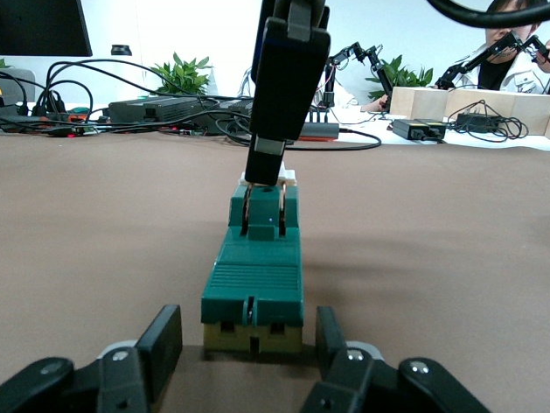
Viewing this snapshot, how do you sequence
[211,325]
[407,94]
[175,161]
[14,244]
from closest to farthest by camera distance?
1. [211,325]
2. [14,244]
3. [175,161]
4. [407,94]

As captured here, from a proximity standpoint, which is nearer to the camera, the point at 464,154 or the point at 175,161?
the point at 175,161

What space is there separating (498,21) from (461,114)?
2.562 feet

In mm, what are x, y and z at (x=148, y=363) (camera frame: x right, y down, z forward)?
(-44, 54, 116)

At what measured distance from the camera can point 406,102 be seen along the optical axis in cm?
102.9

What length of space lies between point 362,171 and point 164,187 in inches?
9.79

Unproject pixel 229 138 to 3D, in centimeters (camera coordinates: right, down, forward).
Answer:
(-8.6, -12.9, 64.6)

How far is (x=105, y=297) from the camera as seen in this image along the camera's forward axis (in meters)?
0.186

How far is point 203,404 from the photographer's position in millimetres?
126

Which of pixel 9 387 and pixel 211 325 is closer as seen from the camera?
pixel 9 387

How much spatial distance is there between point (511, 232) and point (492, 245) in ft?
0.128

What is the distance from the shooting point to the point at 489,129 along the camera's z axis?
80.2cm

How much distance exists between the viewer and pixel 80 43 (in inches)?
29.56

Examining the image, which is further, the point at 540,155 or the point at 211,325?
the point at 540,155

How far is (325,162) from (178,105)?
392mm

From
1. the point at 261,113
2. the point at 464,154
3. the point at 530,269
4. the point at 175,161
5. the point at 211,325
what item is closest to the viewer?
the point at 211,325

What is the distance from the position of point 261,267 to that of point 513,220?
260 mm

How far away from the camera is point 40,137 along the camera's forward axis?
0.624 meters

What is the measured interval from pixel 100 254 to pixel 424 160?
458 mm

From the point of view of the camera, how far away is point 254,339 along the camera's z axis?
14.9 cm

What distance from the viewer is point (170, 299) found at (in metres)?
0.185

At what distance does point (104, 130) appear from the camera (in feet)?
2.216

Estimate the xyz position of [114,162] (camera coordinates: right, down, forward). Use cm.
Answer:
(-22.1, -6.1, 46.6)
